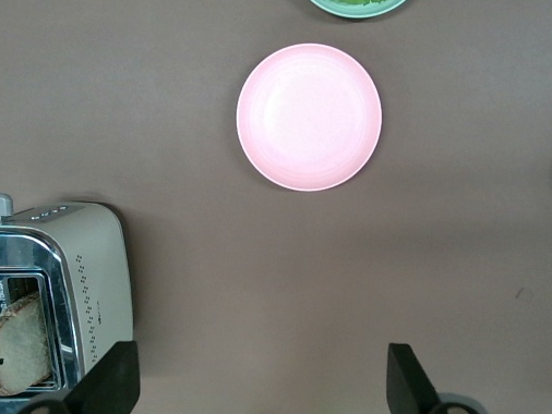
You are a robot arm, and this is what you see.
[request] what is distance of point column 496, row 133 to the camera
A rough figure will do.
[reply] about 58 cm
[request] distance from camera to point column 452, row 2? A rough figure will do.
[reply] about 56 cm
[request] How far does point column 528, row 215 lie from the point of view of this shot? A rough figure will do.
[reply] about 60 cm
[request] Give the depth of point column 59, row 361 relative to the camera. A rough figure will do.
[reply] about 51 cm
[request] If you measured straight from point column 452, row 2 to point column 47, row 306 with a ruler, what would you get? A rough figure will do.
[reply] about 64 cm
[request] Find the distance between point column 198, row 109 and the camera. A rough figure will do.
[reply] about 60 cm
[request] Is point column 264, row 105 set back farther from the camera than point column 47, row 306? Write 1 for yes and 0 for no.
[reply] 1
